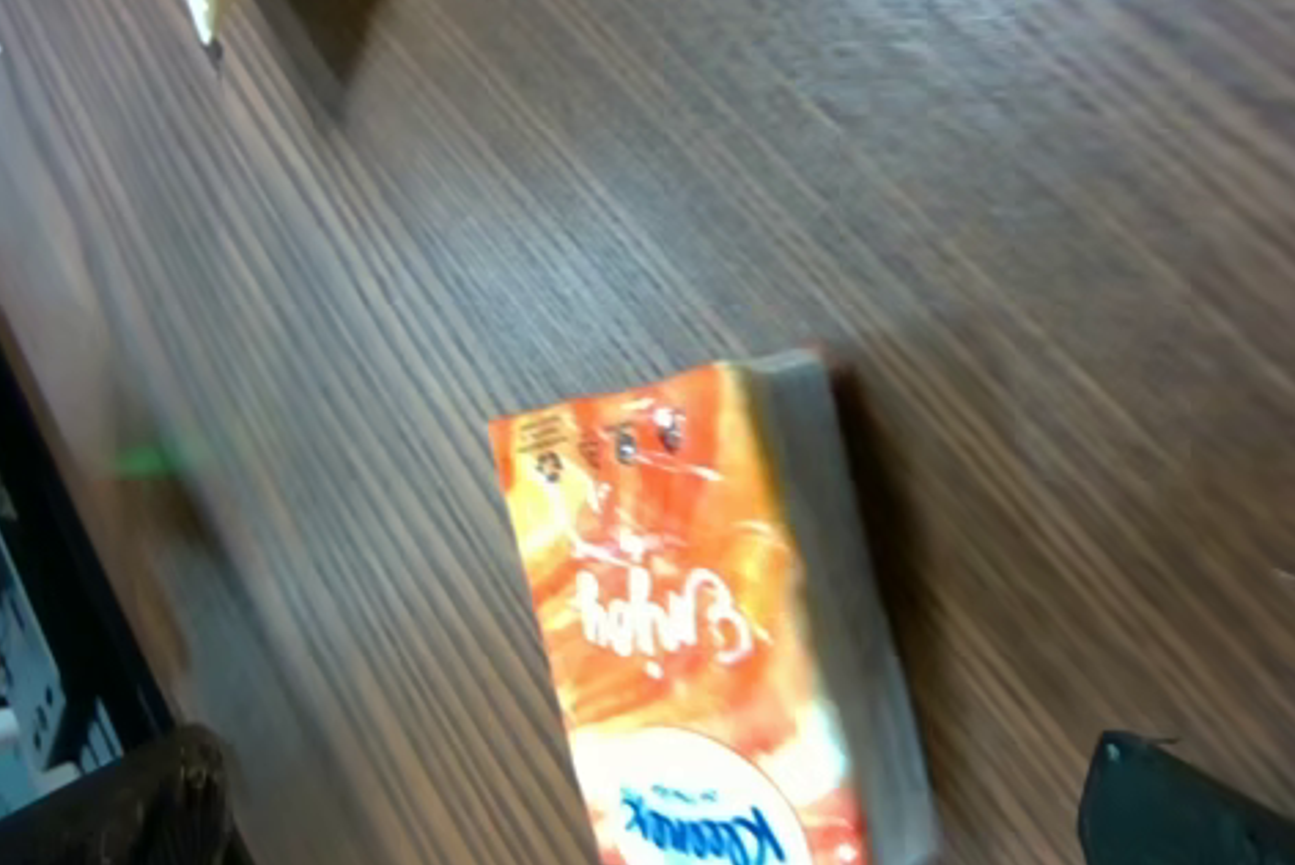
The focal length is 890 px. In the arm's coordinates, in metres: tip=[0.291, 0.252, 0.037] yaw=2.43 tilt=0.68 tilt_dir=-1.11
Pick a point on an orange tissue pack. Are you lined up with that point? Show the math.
Orange tissue pack: at (673, 479)
Going straight down, the gripper lands at: (760, 698)
Offset right in the image ≈ -0.014 m
Offset up in the image ≈ 0.027 m
Image right, in the arm's axes = (cos(yaw), sin(yaw)) = (cos(2.43), sin(2.43)) = (-0.757, 0.653)
Image up, in the arm's axes = (-sin(yaw), cos(yaw)) = (-0.653, -0.757)
Move = offset right × image right + offset up × image up = -0.014 × (-0.757, 0.653) + 0.027 × (-0.653, -0.757) = (-0.007, -0.030) m
Target = tip + move = (0.291, 0.252) + (-0.007, -0.030) = (0.284, 0.222) m
Length of the move = √((-0.007)² + (-0.030)²) = 0.031 m
Lined up (within 0.02 m)? 0.031 ≥ 0.02, so no
